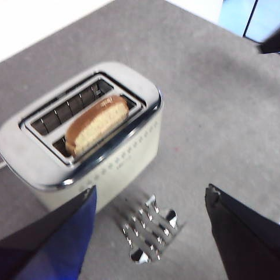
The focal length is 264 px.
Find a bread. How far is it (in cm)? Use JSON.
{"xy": [96, 124], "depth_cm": 36.0}
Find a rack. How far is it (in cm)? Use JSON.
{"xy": [148, 234], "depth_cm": 49.2}
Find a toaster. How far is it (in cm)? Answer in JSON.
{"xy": [131, 158], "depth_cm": 44.6}
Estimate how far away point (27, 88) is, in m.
0.679
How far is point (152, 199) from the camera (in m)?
0.529
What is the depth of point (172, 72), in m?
0.739
